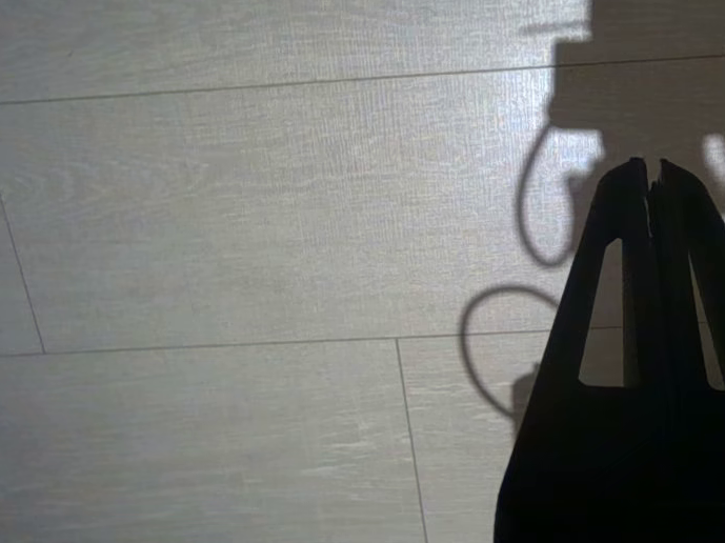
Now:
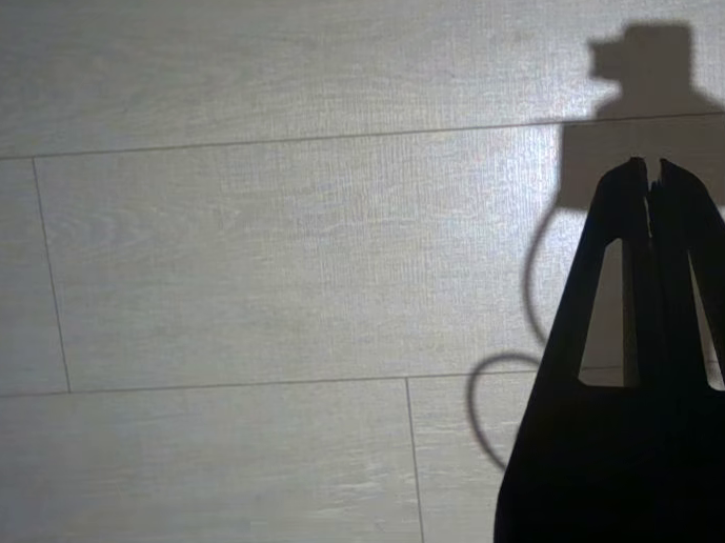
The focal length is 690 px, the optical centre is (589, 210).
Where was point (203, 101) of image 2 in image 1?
[158, 43]
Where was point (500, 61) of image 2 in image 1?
out of view
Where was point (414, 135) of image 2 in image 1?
[394, 80]
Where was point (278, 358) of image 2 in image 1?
[260, 318]
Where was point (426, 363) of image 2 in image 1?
[417, 324]
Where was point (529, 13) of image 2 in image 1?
out of view
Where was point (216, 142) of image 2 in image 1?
[175, 89]
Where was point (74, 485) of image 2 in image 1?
[59, 444]
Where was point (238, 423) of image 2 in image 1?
[223, 384]
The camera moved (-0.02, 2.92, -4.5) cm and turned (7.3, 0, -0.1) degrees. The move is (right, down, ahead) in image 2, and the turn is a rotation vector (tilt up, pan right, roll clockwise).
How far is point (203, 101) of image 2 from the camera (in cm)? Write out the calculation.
Same point in image 1: (158, 43)
Lens distortion: small
Without the rotation = (158, 43) rotated by (-7.3, 0, 0.1) degrees = (168, 133)
Shift in x = 168 − 203 = -35 px
Pixels from centre = 168 − 589 = -421 px
Depth = (focal length × move right − pixels from centre × move ahead) ÷ shift = (690 × (-0.02) − (-421) × (-4.5)) ÷ (-35) = (-13.8 − 1894.5) ÷ (-35) = -1908.3 ÷ (-35) = 54.5 cm
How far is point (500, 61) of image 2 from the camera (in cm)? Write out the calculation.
Same point in image 1: out of view, so can't triangulate
Depth ≈ 52.8 cm
